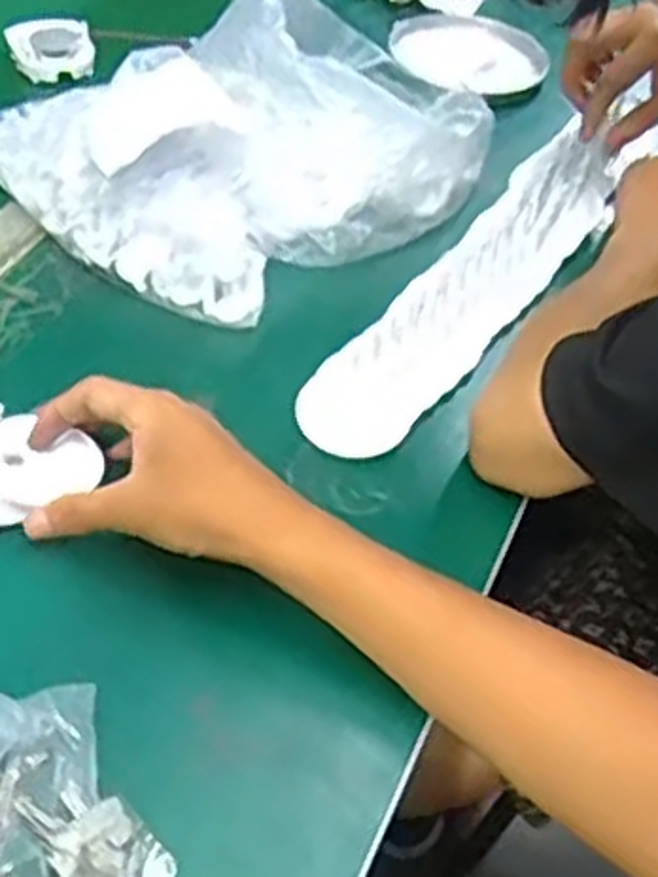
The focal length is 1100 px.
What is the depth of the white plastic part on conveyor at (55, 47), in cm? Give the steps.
Edges: (7, 50), (95, 50)
Actual size ~ 6.8 cm
Size in the image = 95 - 7 = 88 px
Distance = focal length * actual size / size in the image = 1100 * 6.8 / 88 = 85.0 cm
